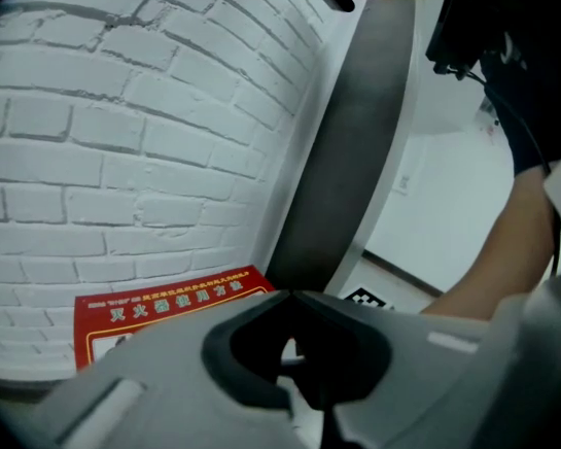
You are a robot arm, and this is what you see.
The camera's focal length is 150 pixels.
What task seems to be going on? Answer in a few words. Unclear; possibly moving around a room
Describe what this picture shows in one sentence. A tilted wrist-camera view shows a blurry grey and black gripper in front of a white brick wall, a red sign with Chinese writing, a dark grey vertical strip and part of a person's bare arm on the right.
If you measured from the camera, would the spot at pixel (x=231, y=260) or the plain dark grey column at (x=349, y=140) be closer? The plain dark grey column at (x=349, y=140)
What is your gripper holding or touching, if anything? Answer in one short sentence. It doesn't appear to be clearly holding anything.
